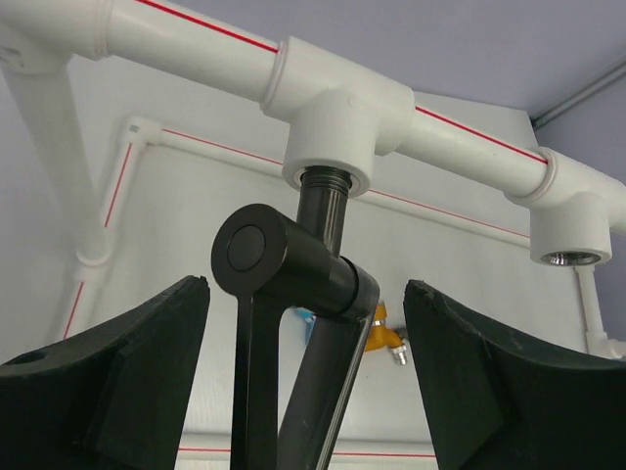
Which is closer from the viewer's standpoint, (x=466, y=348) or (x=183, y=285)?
(x=466, y=348)

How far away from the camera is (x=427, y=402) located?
4.66 inches

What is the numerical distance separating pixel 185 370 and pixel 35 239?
426 millimetres

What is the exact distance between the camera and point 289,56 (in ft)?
0.49

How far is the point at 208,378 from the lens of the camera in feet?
1.52

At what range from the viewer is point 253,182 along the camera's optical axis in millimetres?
574

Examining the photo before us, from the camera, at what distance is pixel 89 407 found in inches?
2.71

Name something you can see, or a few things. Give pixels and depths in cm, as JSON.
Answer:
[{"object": "socket", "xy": [328, 147], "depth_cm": 14.9}]

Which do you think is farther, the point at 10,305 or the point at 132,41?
the point at 10,305

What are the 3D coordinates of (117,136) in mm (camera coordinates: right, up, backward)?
(-266, 136, -517)

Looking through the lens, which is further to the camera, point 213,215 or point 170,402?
point 213,215

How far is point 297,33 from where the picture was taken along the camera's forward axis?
61.0 centimetres

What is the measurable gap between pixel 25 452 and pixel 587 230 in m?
0.24

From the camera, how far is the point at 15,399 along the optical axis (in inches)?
2.04

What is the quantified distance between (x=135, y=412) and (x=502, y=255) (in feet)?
2.50

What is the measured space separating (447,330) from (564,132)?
3.376ft

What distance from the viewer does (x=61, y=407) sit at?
2.41 inches

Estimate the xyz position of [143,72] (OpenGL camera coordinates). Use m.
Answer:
(-0.252, 0.242, -0.561)
